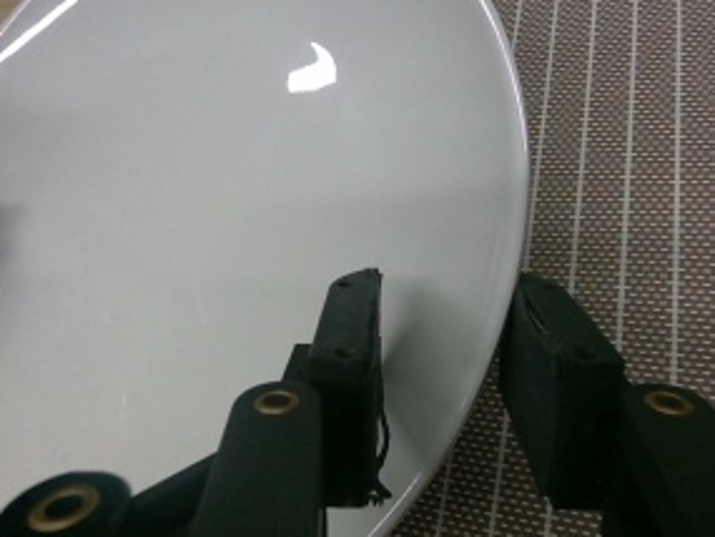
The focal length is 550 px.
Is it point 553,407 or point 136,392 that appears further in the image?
point 136,392

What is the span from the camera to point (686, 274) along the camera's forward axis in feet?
0.437

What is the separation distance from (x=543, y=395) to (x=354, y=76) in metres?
0.082

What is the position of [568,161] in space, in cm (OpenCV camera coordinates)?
(6.3, -3.2, 15.9)

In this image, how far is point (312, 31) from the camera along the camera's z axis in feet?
0.439

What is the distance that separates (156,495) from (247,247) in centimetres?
7.7

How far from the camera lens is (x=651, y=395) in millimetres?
66

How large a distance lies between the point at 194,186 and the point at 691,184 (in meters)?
0.135

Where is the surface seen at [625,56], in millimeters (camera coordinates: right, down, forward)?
(85, -67, 167)

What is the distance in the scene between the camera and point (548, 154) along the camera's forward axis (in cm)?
16.3

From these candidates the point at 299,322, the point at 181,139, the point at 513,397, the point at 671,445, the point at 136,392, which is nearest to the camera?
the point at 671,445

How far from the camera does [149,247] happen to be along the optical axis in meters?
0.154

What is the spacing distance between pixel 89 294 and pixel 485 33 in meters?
0.127

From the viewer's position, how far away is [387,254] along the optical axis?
0.104m

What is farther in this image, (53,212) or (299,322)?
(53,212)

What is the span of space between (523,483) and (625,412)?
7.3cm

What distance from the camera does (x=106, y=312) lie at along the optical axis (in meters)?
0.153

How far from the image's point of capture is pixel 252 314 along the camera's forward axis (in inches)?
4.94

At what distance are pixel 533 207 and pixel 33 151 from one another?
157 millimetres

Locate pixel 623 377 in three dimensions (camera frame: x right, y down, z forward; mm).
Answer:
(34, 14, 68)

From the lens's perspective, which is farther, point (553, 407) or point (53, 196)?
point (53, 196)

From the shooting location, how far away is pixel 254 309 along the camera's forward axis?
12.5cm

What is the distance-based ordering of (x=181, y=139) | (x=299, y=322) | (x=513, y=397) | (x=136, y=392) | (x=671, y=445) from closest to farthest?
(x=671, y=445) < (x=513, y=397) < (x=299, y=322) < (x=136, y=392) < (x=181, y=139)
